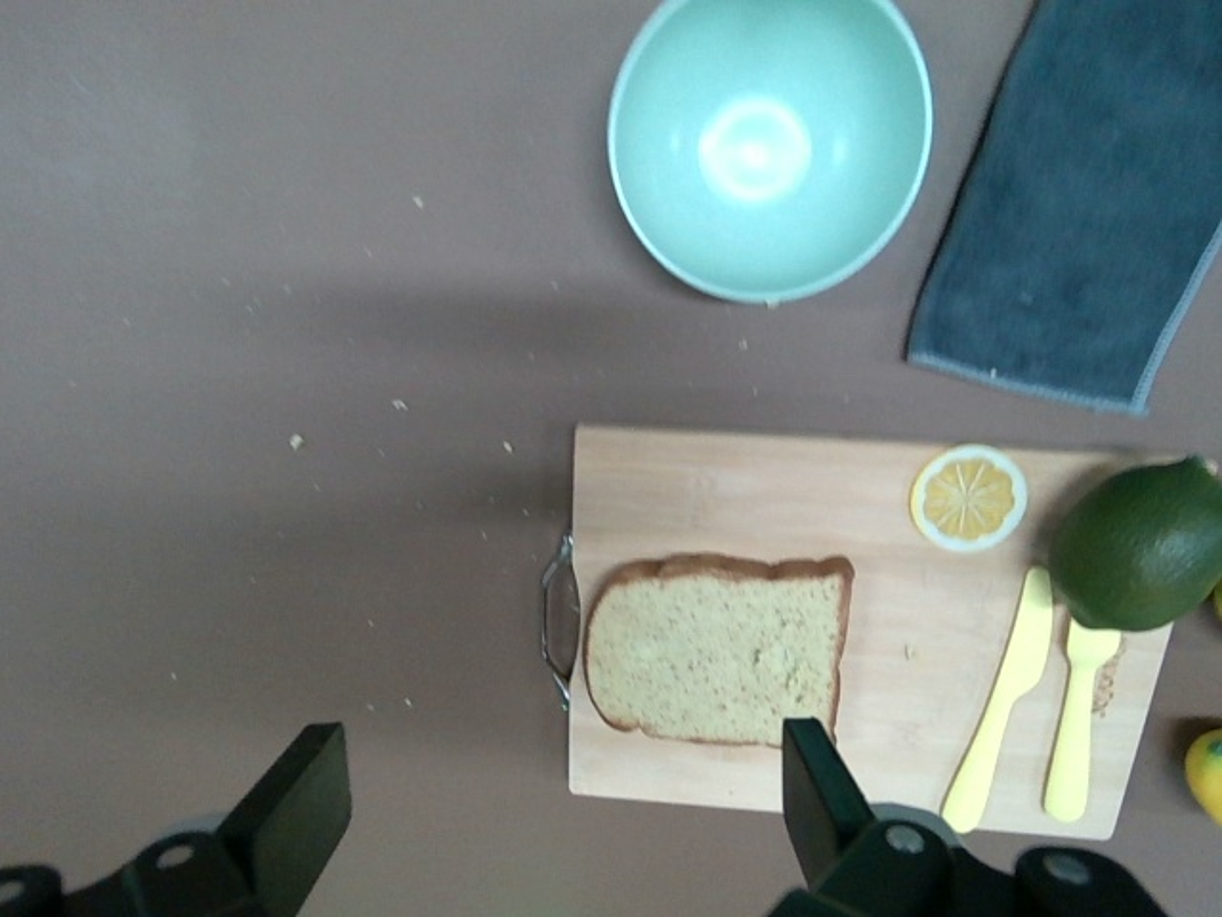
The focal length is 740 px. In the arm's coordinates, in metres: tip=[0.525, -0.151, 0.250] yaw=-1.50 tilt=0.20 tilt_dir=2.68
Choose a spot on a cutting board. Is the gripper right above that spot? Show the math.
Cutting board: pixel (655, 491)
Where the gripper would land: (634, 446)
Offset right in the picture ≈ 0.011 m
Offset up in the picture ≈ -0.025 m
Picture right, in the arm's axes = (cos(yaw), sin(yaw)) = (cos(-1.50), sin(-1.50)) = (0.071, -0.997)
Picture up, in the arm's axes = (-sin(yaw), cos(yaw)) = (0.997, 0.071)
Move = offset right × picture right + offset up × picture up = 0.011 × (0.071, -0.997) + (-0.025) × (0.997, 0.071) = (-0.024, -0.013) m
New position = tip + move = (0.525, -0.151) + (-0.024, -0.013) = (0.501, -0.164) m
Length of the move = √((-0.024)² + (-0.013)²) = 0.027 m
Lined up (within 0.02 m)? 0.027 ≥ 0.02, so no
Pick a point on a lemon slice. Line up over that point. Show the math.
Lemon slice: pixel (969, 495)
Where the gripper would land: (634, 446)
Offset right in the picture ≈ 0.174 m
Offset up in the picture ≈ -0.023 m
Picture right, in the arm's axes = (cos(yaw), sin(yaw)) = (cos(-1.50), sin(-1.50)) = (0.071, -0.997)
Picture up, in the arm's axes = (-sin(yaw), cos(yaw)) = (0.997, 0.071)
Move = offset right × picture right + offset up × picture up = 0.174 × (0.071, -0.997) + (-0.023) × (0.997, 0.071) = (-0.011, -0.175) m
New position = tip + move = (0.525, -0.151) + (-0.011, -0.175) = (0.514, -0.326) m
Length of the move = √((-0.011)² + (-0.175)²) = 0.175 m
Lined up before the move (within 0.02 m)? 0.175 ≥ 0.02, so no
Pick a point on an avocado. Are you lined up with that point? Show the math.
Avocado: pixel (1135, 553)
Where the gripper would land: (634, 446)
Offset right in the picture ≈ 0.227 m
Offset up in the picture ≈ -0.031 m
Picture right, in the arm's axes = (cos(yaw), sin(yaw)) = (cos(-1.50), sin(-1.50)) = (0.071, -0.997)
Picture up, in the arm's axes = (-sin(yaw), cos(yaw)) = (0.997, 0.071)
Move = offset right × picture right + offset up × picture up = 0.227 × (0.071, -0.997) + (-0.031) × (0.997, 0.071) = (-0.015, -0.229) m
New position = tip + move = (0.525, -0.151) + (-0.015, -0.229) = (0.510, -0.380) m
Length of the move = √((-0.015)² + (-0.229)²) = 0.229 m
Lined up (within 0.02 m)? 0.229 ≥ 0.02, so no
